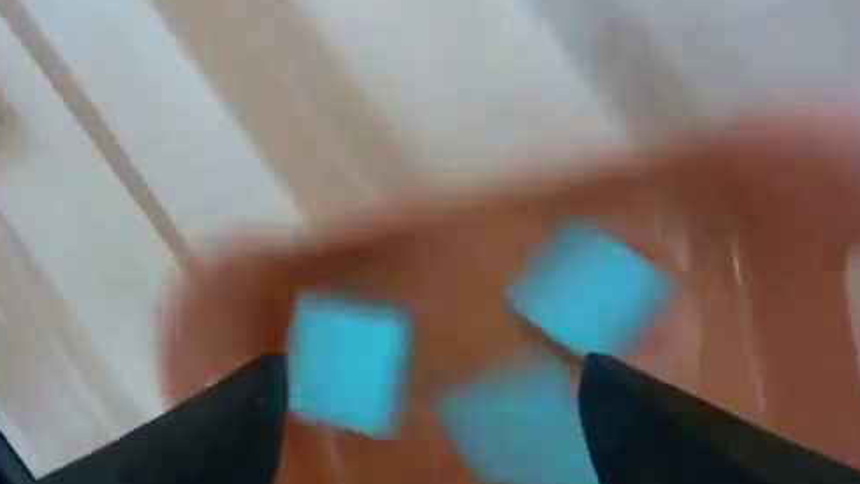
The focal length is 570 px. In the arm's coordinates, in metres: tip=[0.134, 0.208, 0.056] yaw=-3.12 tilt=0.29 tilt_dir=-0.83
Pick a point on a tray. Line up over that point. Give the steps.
Tray: at (725, 226)
Where the gripper would land: (458, 317)
Gap right in the picture ≈ 0.073 m
Gap up in the picture ≈ 0.028 m
Picture right, in the arm's axes = (cos(yaw), sin(yaw)) = (cos(-3.12), sin(-3.12)) = (-1.000, -0.022)
Picture up, in the arm's axes = (-sin(yaw), cos(yaw)) = (0.022, -1.000)
Move = gap right × picture right + gap up × picture up = 0.073 × (-1.000, -0.022) + 0.028 × (0.022, -1.000) = (-0.072, -0.030) m
Target = tip + move = (0.134, 0.208) + (-0.072, -0.030) = (0.062, 0.178) m
Length of the move = √((-0.072)² + (-0.030)²) = 0.078 m
Lined up already (within 0.02 m)? 0.078 ≥ 0.02, so no
